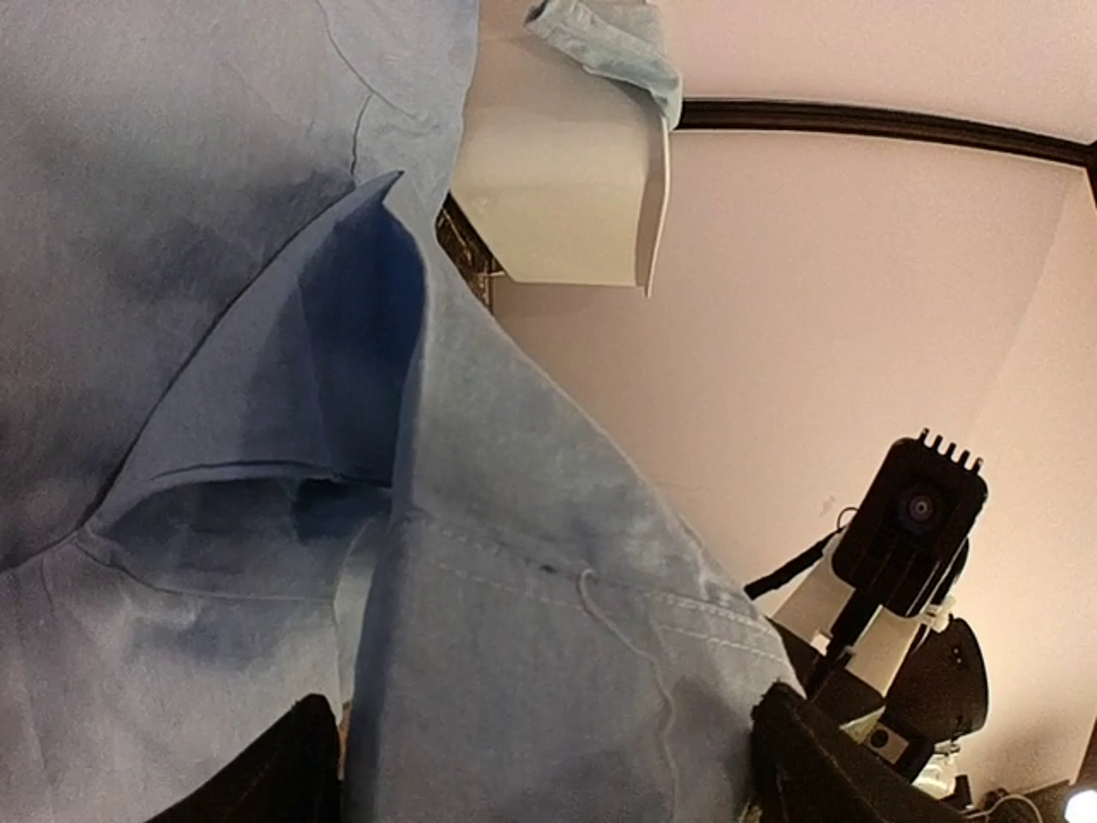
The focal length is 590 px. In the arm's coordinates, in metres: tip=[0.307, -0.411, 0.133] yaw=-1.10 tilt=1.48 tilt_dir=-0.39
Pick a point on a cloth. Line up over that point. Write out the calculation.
Cloth: pixel (614, 35)
Going straight down, the gripper lands at: (547, 725)
Offset right in the image: about 0.101 m
Offset up in the image: about 0.295 m
Image right, in the arm's axes = (cos(yaw), sin(yaw)) = (cos(-1.10), sin(-1.10)) = (0.454, -0.891)
Image up, in the arm's axes = (-sin(yaw), cos(yaw)) = (0.891, 0.454)
Move = offset right * image right + offset up * image up = 0.101 * (0.454, -0.891) + 0.295 * (0.891, 0.454) = (0.309, 0.044) m
New position = tip + move = (0.307, -0.411) + (0.309, 0.044) = (0.616, -0.367) m
Distance to move = sqrt(0.309^2 + 0.044^2) = 0.312 m
Lined up before moving (within 0.02 m)? 0.312 >= 0.02, so no
